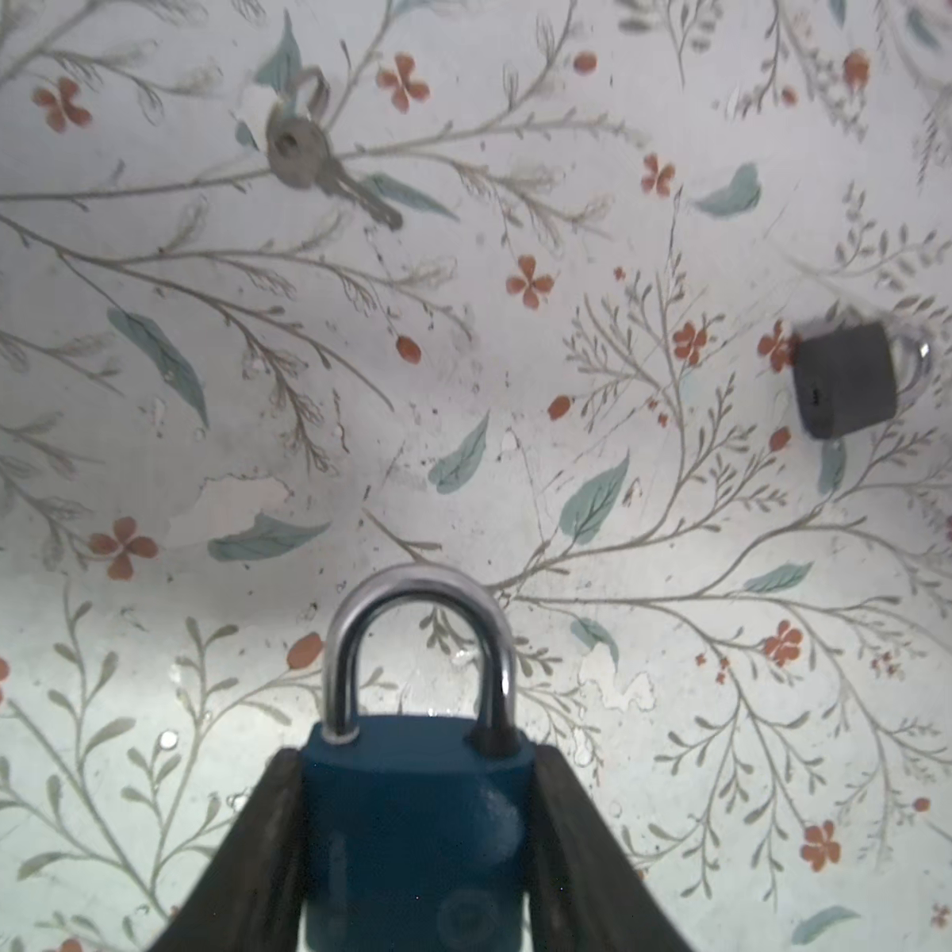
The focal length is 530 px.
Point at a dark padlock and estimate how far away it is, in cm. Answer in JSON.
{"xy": [843, 378], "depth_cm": 17.4}
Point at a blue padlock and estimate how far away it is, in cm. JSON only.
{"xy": [411, 831], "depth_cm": 7.9}
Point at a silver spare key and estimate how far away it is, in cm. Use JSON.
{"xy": [300, 152], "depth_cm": 14.4}
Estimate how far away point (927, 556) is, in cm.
19.9
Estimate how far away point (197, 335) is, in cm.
14.0
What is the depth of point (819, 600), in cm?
18.9
